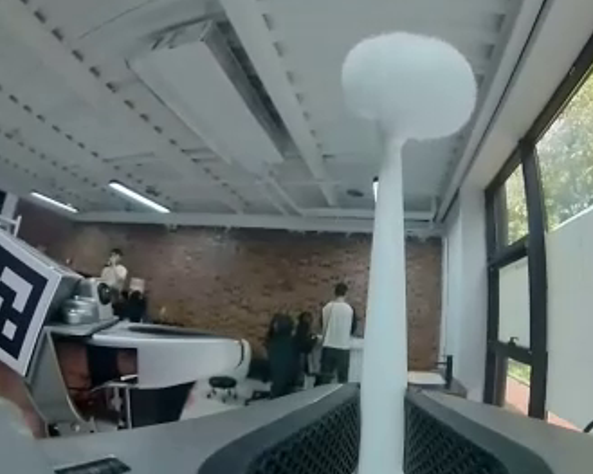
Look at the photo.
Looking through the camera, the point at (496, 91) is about 1.70 metres away.
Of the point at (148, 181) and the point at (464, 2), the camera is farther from the point at (148, 181).
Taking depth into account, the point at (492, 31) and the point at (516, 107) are 0.68 metres apart.
